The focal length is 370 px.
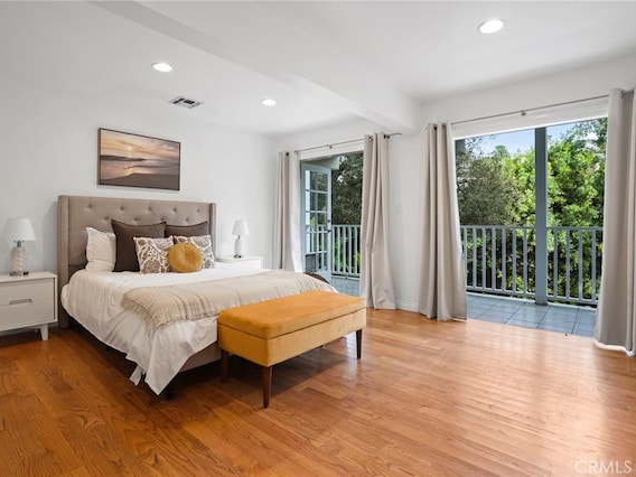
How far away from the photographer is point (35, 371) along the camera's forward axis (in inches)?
104

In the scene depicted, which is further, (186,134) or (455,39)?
(186,134)

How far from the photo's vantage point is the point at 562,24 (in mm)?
2535

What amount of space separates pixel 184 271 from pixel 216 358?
4.10 feet

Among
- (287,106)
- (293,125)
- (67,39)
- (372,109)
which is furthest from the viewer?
(293,125)

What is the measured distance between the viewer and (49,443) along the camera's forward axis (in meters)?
1.81

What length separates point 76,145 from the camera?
12.4ft

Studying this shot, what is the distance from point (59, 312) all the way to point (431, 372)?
342cm

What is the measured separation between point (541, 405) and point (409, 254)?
7.92ft

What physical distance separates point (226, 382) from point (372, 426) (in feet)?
3.38

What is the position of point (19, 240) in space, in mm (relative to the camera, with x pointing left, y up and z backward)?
(2493, -14, -3204)

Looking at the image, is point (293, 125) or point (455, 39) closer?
point (455, 39)

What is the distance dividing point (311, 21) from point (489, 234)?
3799 millimetres

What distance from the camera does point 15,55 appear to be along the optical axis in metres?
2.98

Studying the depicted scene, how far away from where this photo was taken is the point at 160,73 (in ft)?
10.9

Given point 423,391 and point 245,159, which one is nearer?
point 423,391

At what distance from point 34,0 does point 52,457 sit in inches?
100

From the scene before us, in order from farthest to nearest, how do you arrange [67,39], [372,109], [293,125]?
[293,125] → [372,109] → [67,39]

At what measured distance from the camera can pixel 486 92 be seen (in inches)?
146

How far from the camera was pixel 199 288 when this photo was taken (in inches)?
102

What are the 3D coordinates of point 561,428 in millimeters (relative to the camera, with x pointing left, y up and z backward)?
(-1237, -962, -1848)

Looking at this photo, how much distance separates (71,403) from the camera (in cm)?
219

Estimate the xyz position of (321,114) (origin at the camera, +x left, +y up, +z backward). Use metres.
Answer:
(-0.05, 1.51, -4.54)
